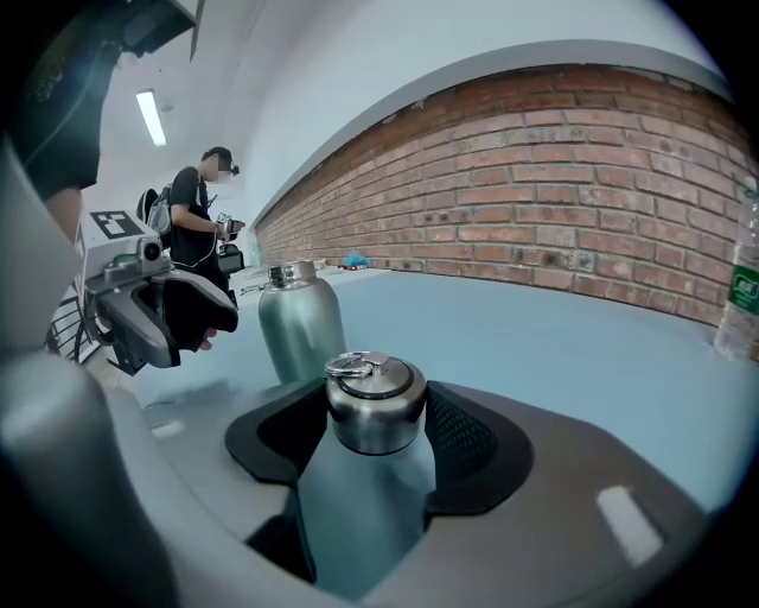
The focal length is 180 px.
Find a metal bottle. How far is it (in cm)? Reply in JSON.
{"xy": [299, 309], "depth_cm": 12.5}
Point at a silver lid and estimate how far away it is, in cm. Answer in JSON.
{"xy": [293, 271], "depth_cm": 12.6}
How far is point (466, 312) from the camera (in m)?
0.31
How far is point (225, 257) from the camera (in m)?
1.78
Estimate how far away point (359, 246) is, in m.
0.90
